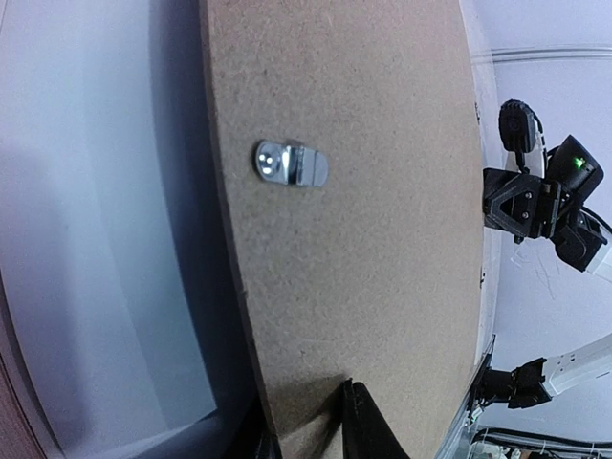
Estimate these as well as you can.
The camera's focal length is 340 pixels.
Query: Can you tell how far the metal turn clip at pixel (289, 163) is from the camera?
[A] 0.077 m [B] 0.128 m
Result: A
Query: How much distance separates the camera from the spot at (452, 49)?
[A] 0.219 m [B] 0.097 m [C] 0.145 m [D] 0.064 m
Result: A
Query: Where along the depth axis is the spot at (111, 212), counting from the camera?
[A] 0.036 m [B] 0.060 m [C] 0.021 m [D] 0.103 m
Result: B
